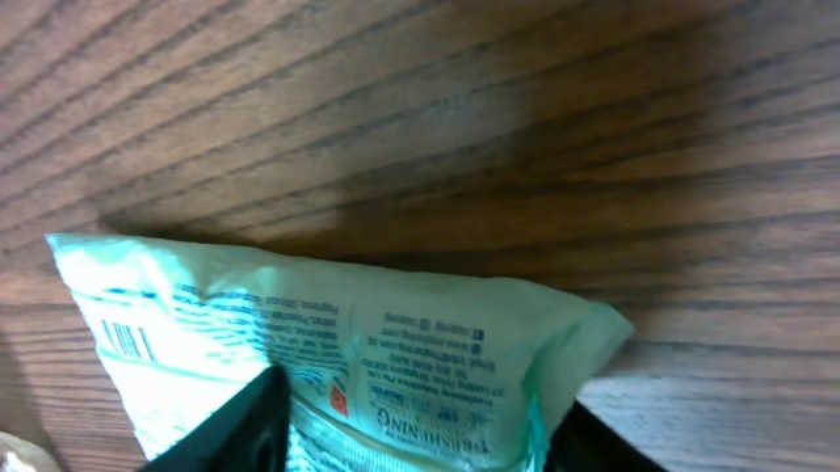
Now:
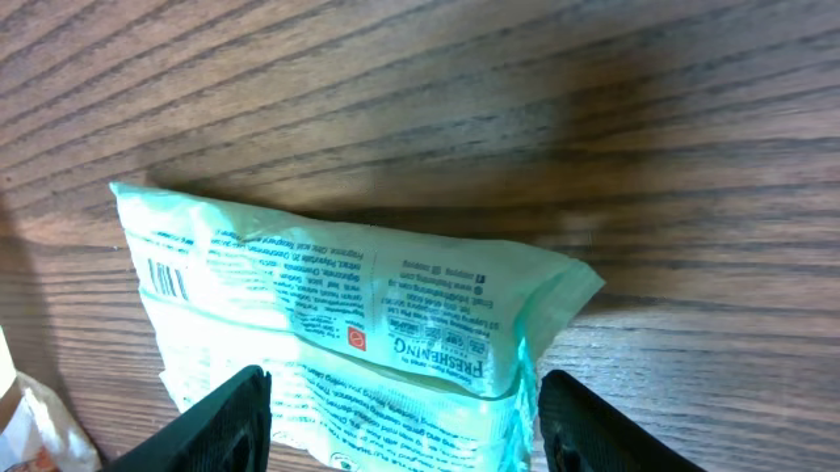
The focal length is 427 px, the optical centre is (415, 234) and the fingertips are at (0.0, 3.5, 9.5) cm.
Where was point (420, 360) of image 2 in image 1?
[407, 437]
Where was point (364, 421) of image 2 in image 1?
out of view
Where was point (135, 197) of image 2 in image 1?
[78, 249]
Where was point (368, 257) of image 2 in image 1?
[344, 311]
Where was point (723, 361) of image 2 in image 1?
[770, 410]
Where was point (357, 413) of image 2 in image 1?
out of view
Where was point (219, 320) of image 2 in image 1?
[194, 378]
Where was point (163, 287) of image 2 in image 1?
[124, 348]
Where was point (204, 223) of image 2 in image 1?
[160, 275]
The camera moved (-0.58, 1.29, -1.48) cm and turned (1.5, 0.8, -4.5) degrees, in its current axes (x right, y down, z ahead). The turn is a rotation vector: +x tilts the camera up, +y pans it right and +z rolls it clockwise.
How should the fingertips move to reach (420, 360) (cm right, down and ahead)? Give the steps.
Match in image 1: (407, 437)
Lens distortion: small
Corrected for the turn = (407, 437) rotated by (-1.5, -0.8, 4.5) degrees = (384, 449)
Parallax in y = 449 − 360 = 89 px
Pixels from centre = 449 − 234 = 215 px
Depth = (focal length × move down − pixels from centre × move ahead) ÷ parallax = (427 × 1.29 − 215 × (-1.48)) ÷ 89 = (550.83 − (-318.2)) ÷ 89 = 869.03 ÷ 89 = 9.8 cm
Right of the camera = (x − centre x) × depth ÷ focal length = (420 − 415) × 9.8 ÷ 427 = 0.1 cm
Down from the camera = (y − centre y) × depth ÷ focal length = (360 − 234) × 9.8 ÷ 427 = 2.9 cm
Offset = (right, down, depth) − fingertips = (0.1, 2.9, 9.8) − (0.0, 3.5, 9.5) = (0.1, -0.6, 0.3) cm
Would the fingertips close on that exact spot? maybe
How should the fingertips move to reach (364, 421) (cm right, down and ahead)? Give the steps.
Match in image 1: out of view, so can't triangulate
Depth by eye ≈ 10.5 cm
Right of the camera = (x − centre x) × depth ÷ focal length = (364 − 415) × 10.5 ÷ 427 = -1.3 cm
Down from the camera = (y − centre y) × depth ÷ focal length = (421 − 234) × 10.5 ÷ 427 = 4.6 cm
Offset = (right, down, depth) − fingertips = (-1.3, 4.6, 10.5) − (0.0, 3.5, 9.5) = (-1.3, 1.1, 1.0) cm
Would the fingertips close on that exact spot? maybe
